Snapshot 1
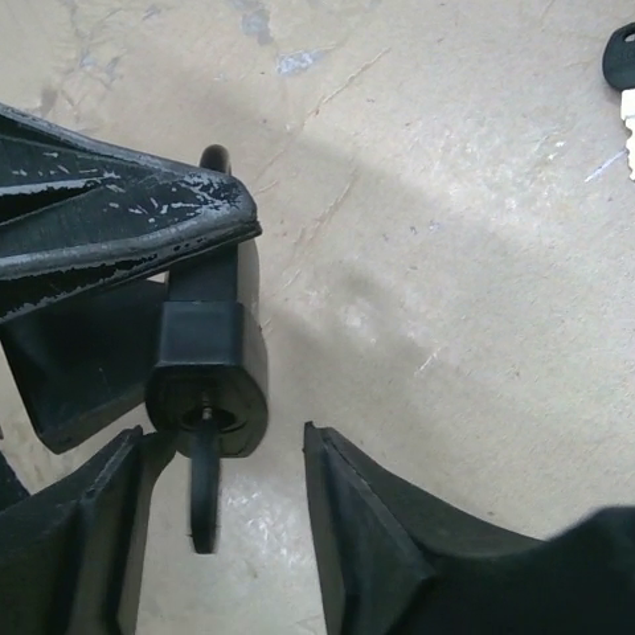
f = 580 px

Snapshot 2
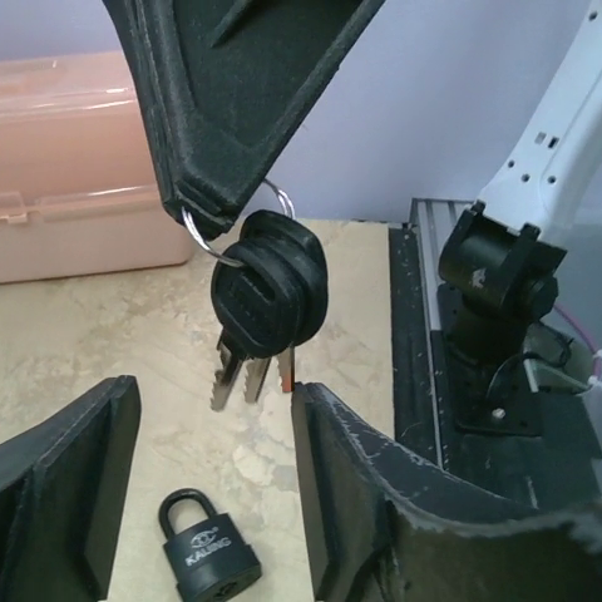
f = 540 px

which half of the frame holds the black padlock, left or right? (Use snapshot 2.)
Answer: left
